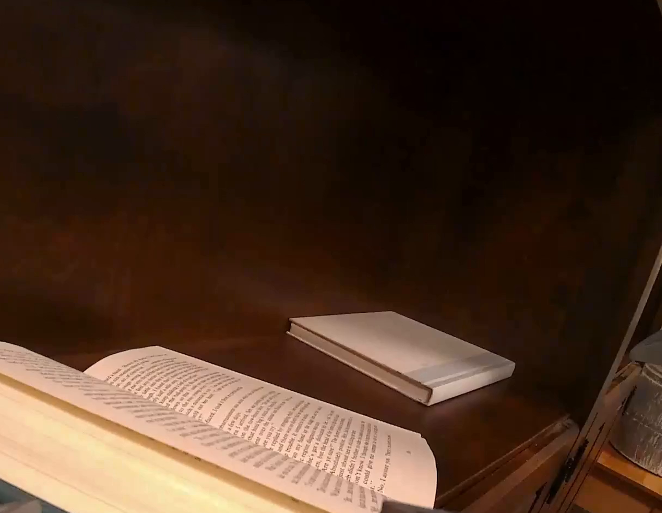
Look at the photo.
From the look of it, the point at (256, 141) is 526 mm from the camera.
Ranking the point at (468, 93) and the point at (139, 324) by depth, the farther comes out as the point at (468, 93).
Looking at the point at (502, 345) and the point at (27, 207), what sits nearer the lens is the point at (27, 207).
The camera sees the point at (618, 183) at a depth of 655 mm.
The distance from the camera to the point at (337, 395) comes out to 495 mm.
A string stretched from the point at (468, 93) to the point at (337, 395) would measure 492 mm.
